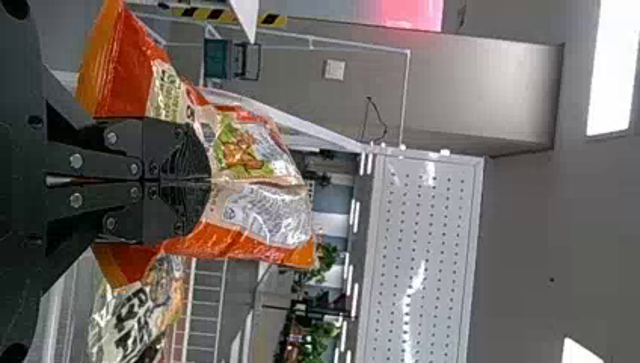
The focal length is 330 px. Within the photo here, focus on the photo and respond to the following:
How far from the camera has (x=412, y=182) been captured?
22.72 inches

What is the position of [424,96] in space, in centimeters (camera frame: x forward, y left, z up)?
(222.6, -71.5, 57.3)

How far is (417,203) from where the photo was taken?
1.895 ft

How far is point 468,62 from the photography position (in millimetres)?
2225

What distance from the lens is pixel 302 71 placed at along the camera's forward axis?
7.377 ft

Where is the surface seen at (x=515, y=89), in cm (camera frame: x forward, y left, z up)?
(221.2, -133.2, 61.4)

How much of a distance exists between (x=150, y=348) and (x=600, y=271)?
216.0 cm

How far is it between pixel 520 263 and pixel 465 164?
229.6 centimetres

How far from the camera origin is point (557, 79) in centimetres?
221.1

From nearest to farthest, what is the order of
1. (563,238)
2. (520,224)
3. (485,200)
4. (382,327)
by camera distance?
1. (382,327)
2. (563,238)
3. (520,224)
4. (485,200)

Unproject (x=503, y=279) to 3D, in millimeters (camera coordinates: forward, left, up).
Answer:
(2605, -1471, -793)

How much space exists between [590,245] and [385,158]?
6.238 ft

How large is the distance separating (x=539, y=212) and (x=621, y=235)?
2.090ft

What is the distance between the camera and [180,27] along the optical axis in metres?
2.139

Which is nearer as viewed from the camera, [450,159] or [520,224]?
[450,159]

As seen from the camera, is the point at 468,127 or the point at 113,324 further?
the point at 468,127

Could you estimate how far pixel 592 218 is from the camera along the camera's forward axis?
1.811 meters

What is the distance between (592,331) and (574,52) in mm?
1701

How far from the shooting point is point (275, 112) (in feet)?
1.272

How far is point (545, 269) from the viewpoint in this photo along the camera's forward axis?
7.019 feet

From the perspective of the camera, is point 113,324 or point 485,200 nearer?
point 113,324

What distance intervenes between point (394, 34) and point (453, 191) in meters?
1.976

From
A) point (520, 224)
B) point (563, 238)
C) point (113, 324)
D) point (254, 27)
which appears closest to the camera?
point (113, 324)
